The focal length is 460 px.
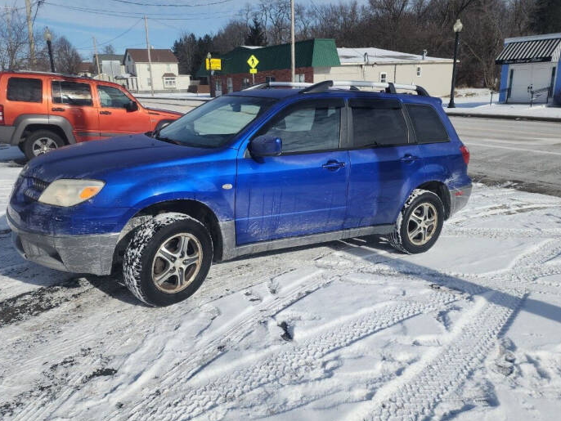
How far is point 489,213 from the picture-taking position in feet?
21.2

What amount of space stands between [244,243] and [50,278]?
5.96 ft

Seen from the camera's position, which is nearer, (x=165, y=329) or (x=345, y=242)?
(x=165, y=329)

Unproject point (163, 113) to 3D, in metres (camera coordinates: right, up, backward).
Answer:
(-2.65, 2.20, -10.22)

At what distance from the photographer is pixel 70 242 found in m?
3.27

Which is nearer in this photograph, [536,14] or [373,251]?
[373,251]

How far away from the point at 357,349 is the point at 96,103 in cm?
831

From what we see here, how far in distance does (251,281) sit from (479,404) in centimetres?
211

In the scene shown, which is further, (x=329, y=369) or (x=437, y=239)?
(x=437, y=239)

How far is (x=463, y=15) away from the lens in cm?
6006

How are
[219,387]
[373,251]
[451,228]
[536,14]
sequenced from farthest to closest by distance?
1. [536,14]
2. [451,228]
3. [373,251]
4. [219,387]

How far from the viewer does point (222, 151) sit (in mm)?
3732

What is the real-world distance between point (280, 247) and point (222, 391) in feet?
5.70

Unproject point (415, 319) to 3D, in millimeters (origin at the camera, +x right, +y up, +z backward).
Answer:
(1019, -820, -3476)

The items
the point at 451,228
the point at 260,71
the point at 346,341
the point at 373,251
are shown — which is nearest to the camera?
the point at 346,341

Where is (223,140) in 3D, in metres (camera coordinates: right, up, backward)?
(-0.49, 0.60, -3.91)

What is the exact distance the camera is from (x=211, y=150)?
376 centimetres

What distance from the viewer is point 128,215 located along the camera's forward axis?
3.37m

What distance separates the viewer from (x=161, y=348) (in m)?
3.02

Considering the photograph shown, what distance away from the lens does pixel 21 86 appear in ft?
28.7

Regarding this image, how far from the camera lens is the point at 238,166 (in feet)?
12.3

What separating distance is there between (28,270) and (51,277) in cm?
32

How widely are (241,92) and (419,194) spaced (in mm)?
2175
